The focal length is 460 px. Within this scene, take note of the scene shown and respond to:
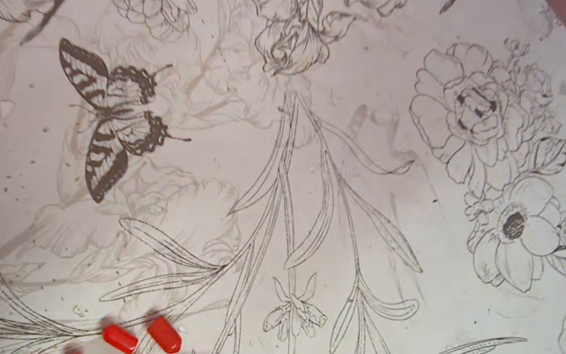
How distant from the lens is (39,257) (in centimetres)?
21.4

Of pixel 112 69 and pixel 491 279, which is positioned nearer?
pixel 112 69

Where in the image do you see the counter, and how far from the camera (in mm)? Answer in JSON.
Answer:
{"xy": [350, 292], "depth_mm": 286}

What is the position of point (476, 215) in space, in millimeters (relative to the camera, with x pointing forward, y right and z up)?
(348, 130, -28)

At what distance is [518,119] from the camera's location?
0.39 m

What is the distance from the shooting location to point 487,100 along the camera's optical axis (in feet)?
1.26

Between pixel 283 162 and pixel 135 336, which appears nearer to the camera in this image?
pixel 135 336

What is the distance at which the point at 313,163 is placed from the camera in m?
0.30

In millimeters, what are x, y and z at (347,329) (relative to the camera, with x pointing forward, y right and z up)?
(277, 37, -86)

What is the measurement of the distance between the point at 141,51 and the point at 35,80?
6.2 cm

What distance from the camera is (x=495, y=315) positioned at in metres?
0.33

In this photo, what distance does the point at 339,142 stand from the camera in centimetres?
31.6

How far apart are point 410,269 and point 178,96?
0.18 meters

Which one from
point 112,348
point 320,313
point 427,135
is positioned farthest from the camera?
point 427,135

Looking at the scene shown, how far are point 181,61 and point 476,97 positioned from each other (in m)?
0.22

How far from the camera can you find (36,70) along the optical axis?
0.24m

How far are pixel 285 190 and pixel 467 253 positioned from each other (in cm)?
13.6

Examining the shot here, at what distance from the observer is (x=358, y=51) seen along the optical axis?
0.35 m
